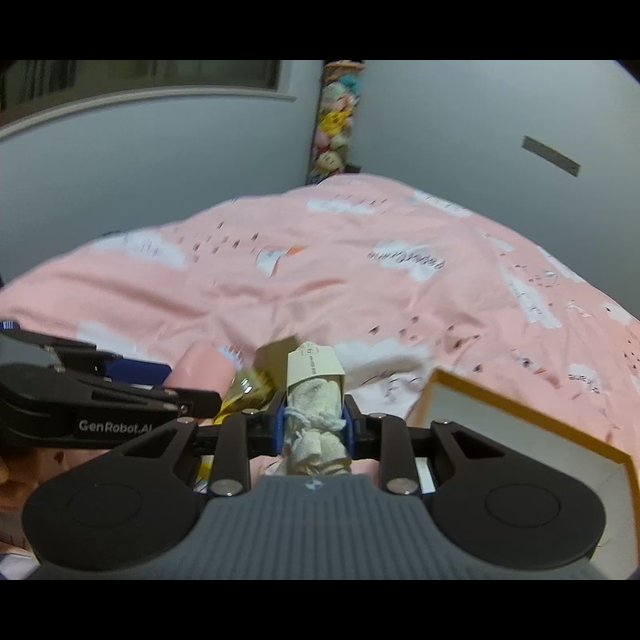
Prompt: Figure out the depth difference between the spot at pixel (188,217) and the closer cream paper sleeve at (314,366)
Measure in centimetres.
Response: approximately 132 cm

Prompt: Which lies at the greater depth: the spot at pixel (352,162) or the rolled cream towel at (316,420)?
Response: the spot at pixel (352,162)

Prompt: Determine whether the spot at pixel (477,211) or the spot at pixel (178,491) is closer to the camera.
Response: the spot at pixel (178,491)

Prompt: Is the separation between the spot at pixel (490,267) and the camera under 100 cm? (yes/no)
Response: yes

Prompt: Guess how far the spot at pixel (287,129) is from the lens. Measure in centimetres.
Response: approximately 170 cm

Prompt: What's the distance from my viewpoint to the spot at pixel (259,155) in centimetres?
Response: approximately 165 cm

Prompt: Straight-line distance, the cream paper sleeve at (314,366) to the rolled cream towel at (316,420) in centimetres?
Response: approximately 3 cm

